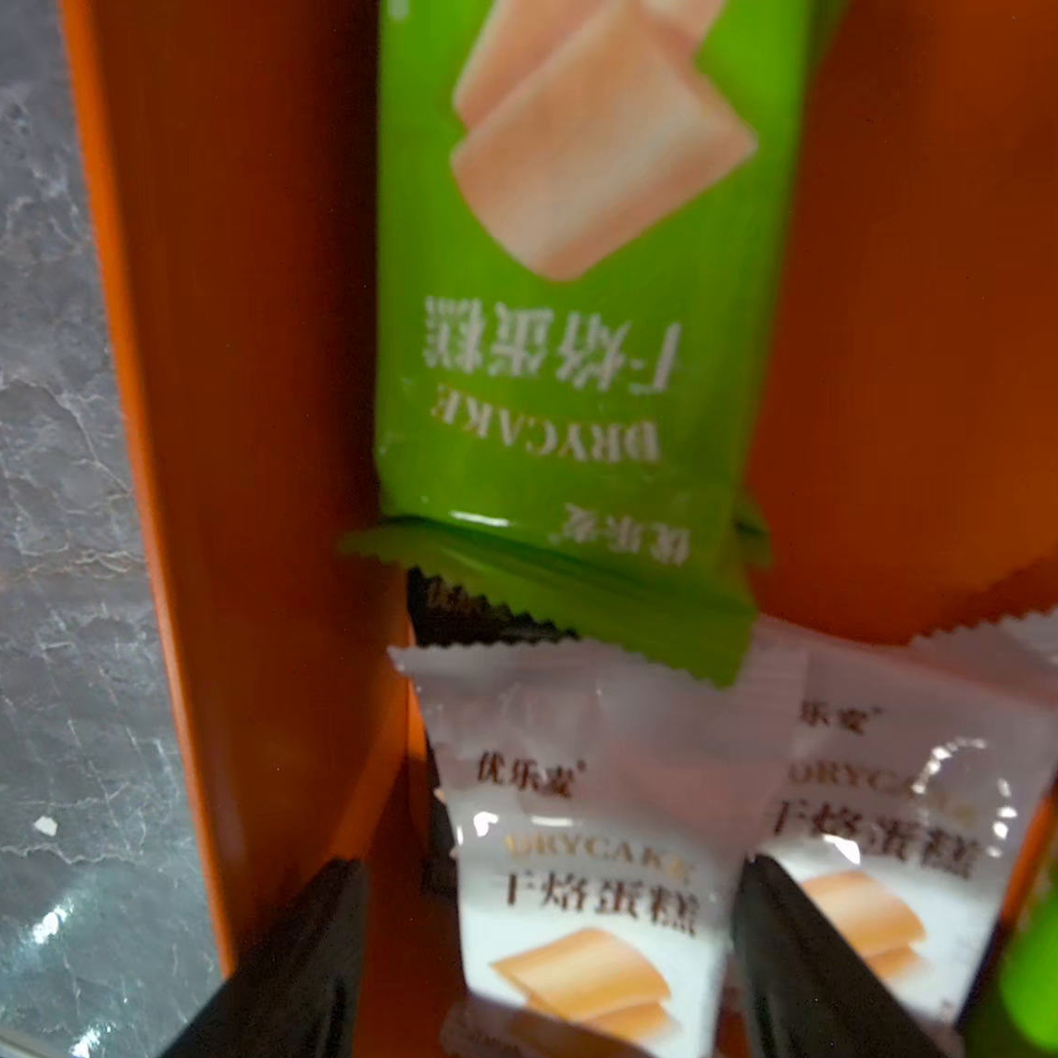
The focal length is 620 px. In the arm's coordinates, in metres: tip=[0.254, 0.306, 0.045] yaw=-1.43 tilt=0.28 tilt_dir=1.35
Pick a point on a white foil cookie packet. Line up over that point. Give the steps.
White foil cookie packet: pixel (610, 769)
Going straight down, the gripper lands at: (545, 898)
Offset right in the image ~ 0.008 m
Offset up in the image ~ 0.022 m
Image right, in the arm's axes = (cos(yaw), sin(yaw)) = (cos(-1.43), sin(-1.43)) = (0.140, -0.990)
Image up, in the arm's axes = (-sin(yaw), cos(yaw)) = (0.990, 0.140)
Move = offset right * image right + offset up * image up = 0.008 * (0.140, -0.990) + 0.022 * (0.990, 0.140) = (0.023, -0.005) m
Target = tip + move = (0.254, 0.306) + (0.023, -0.005) = (0.277, 0.301) m
Distance to move = sqrt(0.023**2 + (-0.005)**2) = 0.024 m
Lined up to begin with (within 0.02 m)? 0.024 >= 0.02, so no
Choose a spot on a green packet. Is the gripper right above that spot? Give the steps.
Green packet: pixel (585, 129)
Going straight down, the gripper lands at: (545, 898)
Offset right in the image ~ 0.003 m
Offset up in the image ~ 0.094 m
Image right, in the arm's axes = (cos(yaw), sin(yaw)) = (cos(-1.43), sin(-1.43)) = (0.140, -0.990)
Image up, in the arm's axes = (-sin(yaw), cos(yaw)) = (0.990, 0.140)
Move = offset right * image right + offset up * image up = 0.003 * (0.140, -0.990) + 0.094 * (0.990, 0.140) = (0.093, 0.010) m
Target = tip + move = (0.254, 0.306) + (0.093, 0.010) = (0.347, 0.316) m
Distance to move = sqrt(0.093**2 + 0.010**2) = 0.094 m
Lined up (within 0.02 m)? 0.094 >= 0.02, so no
